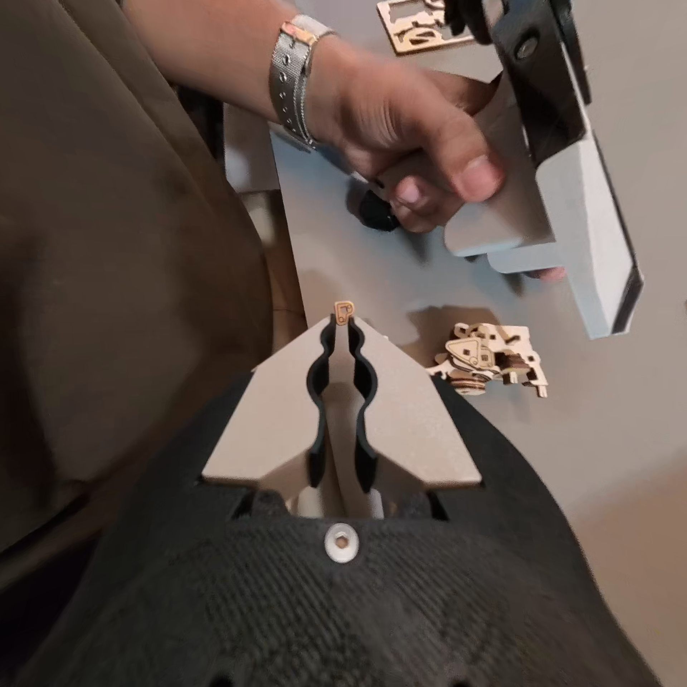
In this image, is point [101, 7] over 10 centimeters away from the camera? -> Yes
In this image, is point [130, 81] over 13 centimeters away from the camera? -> Yes
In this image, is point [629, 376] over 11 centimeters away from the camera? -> Yes
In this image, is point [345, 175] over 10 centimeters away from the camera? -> Yes
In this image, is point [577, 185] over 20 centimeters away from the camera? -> No
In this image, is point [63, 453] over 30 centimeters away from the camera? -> No
